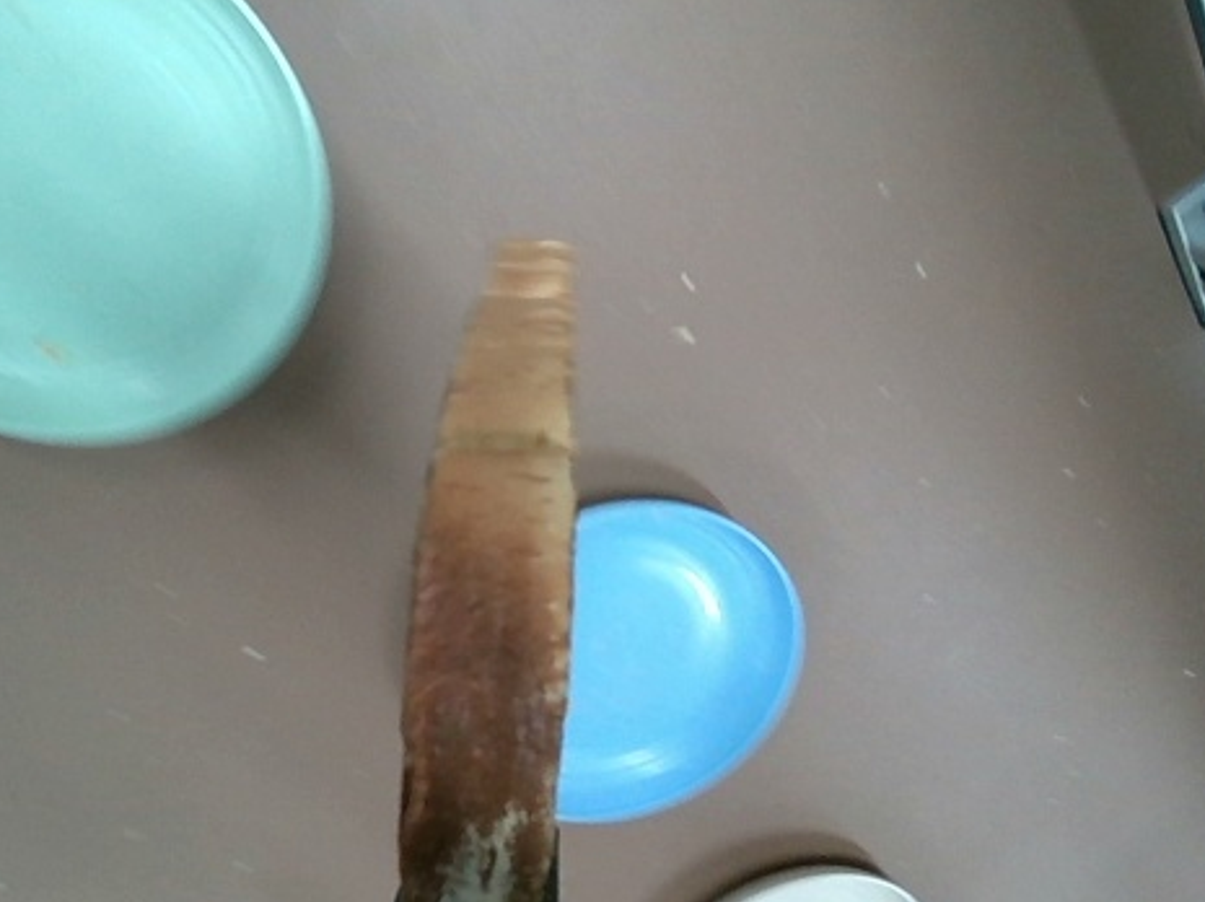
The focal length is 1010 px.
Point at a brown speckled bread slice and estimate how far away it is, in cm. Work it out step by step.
Pixel: (488, 721)
Edges: (405, 650), (568, 661)
Span in the image = √((568 − 405)² + (661 − 650)²) = 163 px
Actual span ≈ 1.8 cm
Distance = focal length × actual span / span in the image = 1010 × 1.8 / 163 = 11.2 cm
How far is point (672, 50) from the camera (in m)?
0.42
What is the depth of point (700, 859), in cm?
63.8
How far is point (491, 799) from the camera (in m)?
0.11
